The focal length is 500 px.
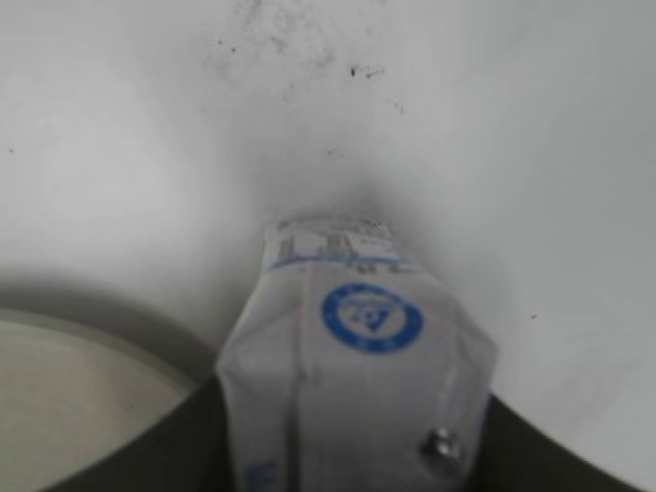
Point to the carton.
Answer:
[354, 359]

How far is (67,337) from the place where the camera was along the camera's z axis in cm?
15.6

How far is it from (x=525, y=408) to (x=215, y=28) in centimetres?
18.6

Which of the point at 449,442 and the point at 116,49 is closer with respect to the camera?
the point at 449,442

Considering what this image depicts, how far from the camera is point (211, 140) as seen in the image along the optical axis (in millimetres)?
164

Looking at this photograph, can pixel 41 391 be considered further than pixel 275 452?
Yes

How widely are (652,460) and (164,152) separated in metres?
0.248

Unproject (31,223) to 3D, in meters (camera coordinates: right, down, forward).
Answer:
(-0.092, -0.002, 0.157)

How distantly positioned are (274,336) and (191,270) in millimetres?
97

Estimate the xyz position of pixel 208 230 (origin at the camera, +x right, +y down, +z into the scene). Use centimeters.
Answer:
(-4.0, 0.0, 17.0)

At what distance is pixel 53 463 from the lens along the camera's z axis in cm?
16.7

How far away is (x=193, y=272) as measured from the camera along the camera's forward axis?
172 mm

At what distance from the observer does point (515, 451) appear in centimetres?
7.0

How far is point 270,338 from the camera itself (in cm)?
8.1

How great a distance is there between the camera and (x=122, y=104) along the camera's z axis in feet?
0.512

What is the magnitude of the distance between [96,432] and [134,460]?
117 mm

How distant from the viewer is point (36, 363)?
157mm
